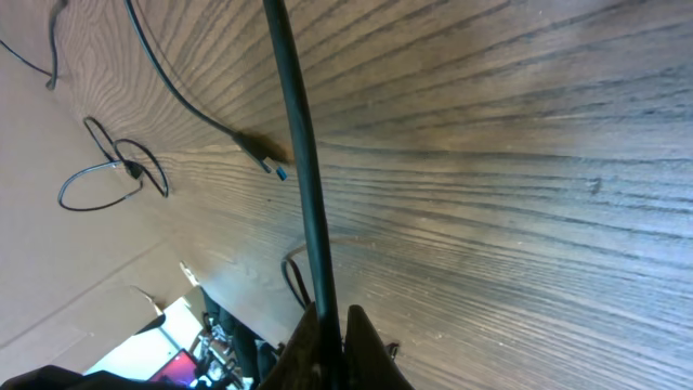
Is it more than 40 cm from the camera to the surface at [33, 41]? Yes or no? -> Yes
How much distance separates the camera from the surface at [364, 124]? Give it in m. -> 0.147 m
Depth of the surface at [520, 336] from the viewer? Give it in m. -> 0.158 m
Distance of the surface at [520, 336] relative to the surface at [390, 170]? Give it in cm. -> 9.6 cm
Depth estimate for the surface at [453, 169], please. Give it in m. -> 0.129 m
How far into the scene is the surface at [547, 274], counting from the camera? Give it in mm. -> 127 mm
